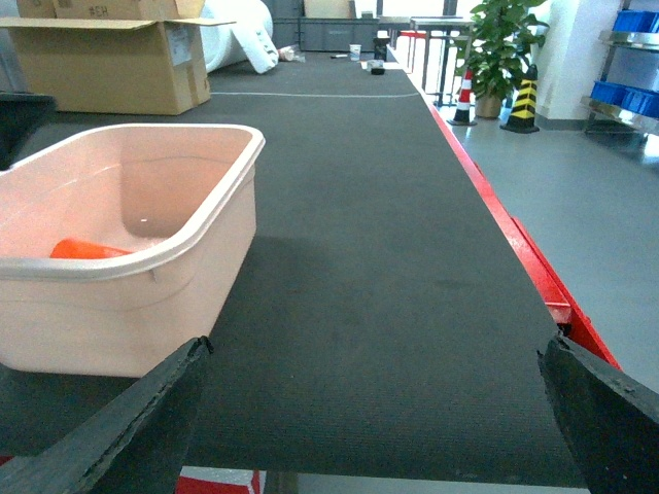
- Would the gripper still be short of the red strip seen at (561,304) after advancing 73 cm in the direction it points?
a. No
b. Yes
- a.
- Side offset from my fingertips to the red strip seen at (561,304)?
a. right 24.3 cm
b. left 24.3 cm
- a.
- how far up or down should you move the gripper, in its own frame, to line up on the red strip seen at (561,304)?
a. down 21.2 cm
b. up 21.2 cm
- a.
